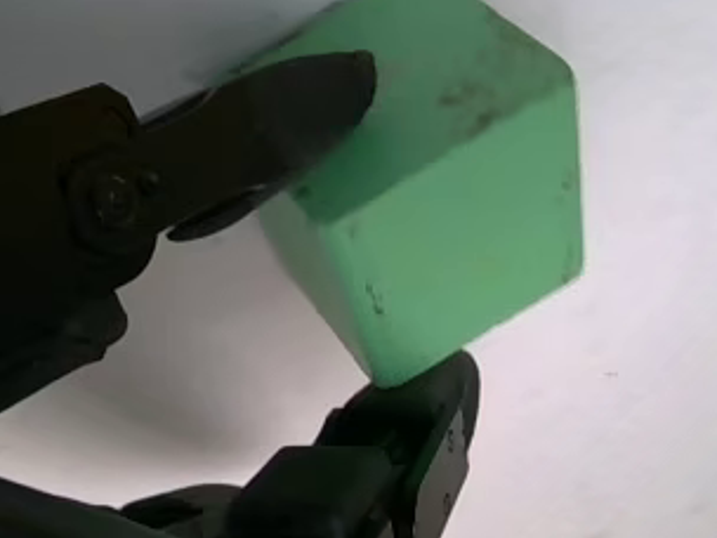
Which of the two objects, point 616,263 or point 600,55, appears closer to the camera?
point 600,55

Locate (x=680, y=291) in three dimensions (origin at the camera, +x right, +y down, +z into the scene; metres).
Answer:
(0.101, 0.008, 0.314)

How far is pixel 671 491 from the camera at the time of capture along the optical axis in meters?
0.426

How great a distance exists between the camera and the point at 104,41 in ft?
0.548

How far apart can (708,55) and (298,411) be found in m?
0.139

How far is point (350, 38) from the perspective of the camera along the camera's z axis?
0.173 m

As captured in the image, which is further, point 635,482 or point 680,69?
point 635,482

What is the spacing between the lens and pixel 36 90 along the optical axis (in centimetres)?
16.7

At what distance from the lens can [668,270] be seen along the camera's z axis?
0.989ft

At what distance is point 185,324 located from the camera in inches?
8.83

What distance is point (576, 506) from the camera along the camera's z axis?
15.65 inches

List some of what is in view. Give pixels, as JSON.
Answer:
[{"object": "green block", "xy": [454, 187]}]

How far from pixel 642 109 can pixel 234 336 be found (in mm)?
116

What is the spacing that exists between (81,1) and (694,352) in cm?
26.1

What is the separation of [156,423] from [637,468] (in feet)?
0.758

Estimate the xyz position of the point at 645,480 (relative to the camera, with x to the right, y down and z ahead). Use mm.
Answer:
(120, 90, 407)

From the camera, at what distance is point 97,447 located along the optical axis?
240mm

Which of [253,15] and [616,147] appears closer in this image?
[253,15]
